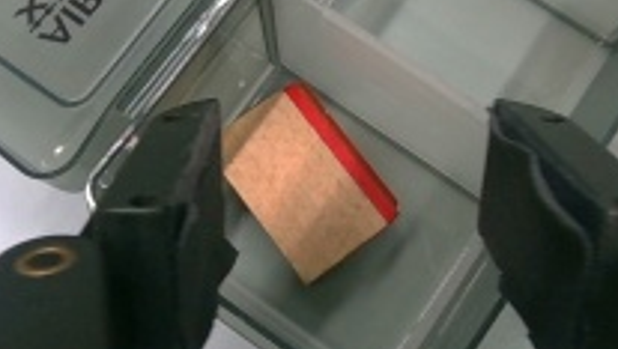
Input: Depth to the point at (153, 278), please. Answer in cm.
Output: ~7.7 cm
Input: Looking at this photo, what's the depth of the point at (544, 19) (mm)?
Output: ~153 mm
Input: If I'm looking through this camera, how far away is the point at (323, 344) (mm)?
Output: ~137 mm
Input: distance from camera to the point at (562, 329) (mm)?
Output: ~81 mm
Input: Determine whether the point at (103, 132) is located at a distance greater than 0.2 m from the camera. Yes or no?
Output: no
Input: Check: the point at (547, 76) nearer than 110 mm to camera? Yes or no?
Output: no
